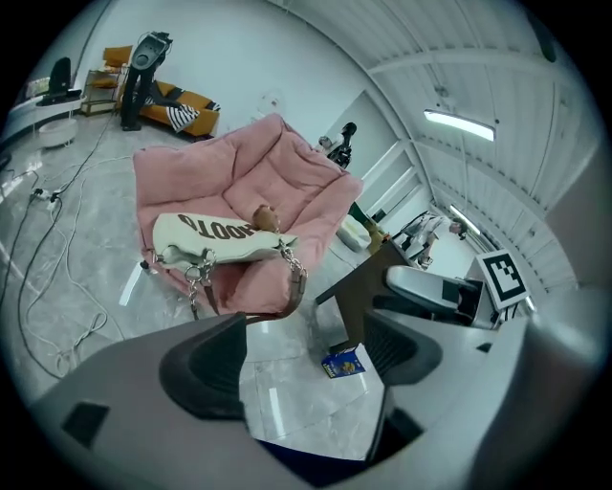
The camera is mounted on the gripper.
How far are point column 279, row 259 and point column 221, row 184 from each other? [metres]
0.466 meters.
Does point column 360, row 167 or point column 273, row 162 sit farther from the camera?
Point column 360, row 167.
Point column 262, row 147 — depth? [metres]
0.603 meters.
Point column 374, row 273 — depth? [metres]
0.830 meters.
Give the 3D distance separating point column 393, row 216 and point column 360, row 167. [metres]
1.966 meters.
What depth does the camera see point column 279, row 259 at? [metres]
0.342 meters.
